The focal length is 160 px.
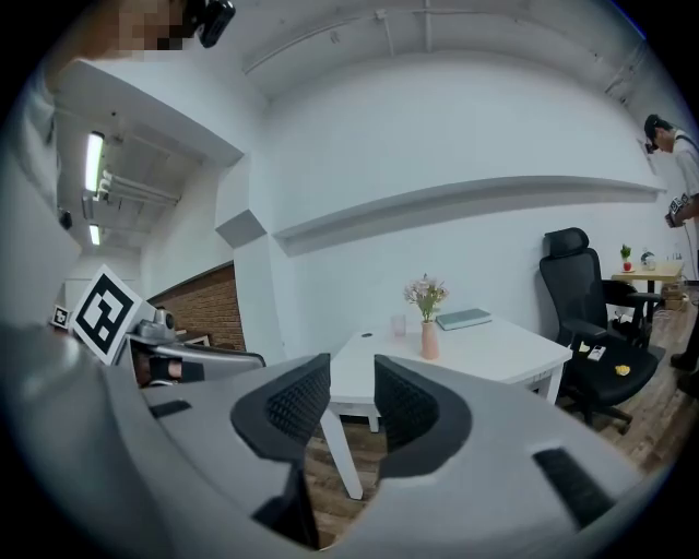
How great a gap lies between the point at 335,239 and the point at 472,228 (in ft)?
2.833

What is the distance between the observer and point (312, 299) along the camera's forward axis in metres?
1.128

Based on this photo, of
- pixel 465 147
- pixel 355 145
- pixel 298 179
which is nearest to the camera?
pixel 465 147

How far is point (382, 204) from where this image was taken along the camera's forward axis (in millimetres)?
921

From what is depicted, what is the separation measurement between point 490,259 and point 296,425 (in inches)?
44.51

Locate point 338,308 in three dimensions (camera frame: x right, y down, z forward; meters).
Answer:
(-0.083, 0.218, 1.069)

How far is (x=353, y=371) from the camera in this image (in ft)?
1.707

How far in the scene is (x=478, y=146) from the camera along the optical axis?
0.673m

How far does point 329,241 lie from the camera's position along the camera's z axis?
1104 millimetres

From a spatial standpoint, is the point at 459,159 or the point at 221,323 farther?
the point at 221,323

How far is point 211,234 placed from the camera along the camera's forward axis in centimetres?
137.3

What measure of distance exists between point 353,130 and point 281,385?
4.377ft

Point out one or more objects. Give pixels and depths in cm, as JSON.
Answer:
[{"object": "vase", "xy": [428, 339], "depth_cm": 50.4}]

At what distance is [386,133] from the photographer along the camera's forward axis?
2.757ft

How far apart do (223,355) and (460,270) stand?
1050 mm

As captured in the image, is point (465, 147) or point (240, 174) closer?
point (465, 147)

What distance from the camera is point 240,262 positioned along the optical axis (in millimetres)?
1119

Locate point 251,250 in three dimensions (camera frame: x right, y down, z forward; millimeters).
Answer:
(-715, -180, 1083)
